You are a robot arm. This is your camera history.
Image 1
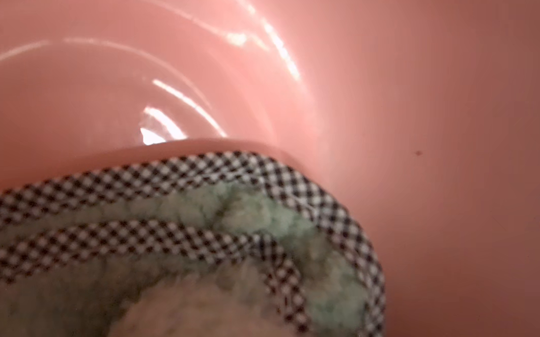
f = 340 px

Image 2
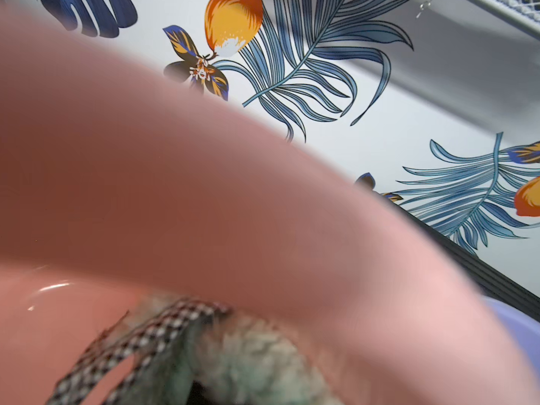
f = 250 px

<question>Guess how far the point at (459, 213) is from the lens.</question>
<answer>The point at (459, 213) has a depth from the camera of 0.48 m.</answer>
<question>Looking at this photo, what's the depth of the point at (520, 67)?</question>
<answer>The camera depth at the point at (520, 67) is 0.34 m.</answer>
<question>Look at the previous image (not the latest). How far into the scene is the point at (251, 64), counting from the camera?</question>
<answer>From the look of it, the point at (251, 64) is 0.08 m from the camera.</answer>
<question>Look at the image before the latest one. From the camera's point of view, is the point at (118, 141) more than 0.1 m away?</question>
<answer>no</answer>
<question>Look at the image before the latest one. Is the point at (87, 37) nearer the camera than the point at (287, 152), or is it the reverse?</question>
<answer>Between the point at (287, 152) and the point at (87, 37), the nearer to the camera turns out to be the point at (87, 37).</answer>
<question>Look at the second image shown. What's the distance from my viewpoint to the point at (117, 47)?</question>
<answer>Looking through the camera, the point at (117, 47) is about 0.38 m away.</answer>
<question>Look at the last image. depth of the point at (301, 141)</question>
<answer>The point at (301, 141) is at a depth of 0.44 m.</answer>
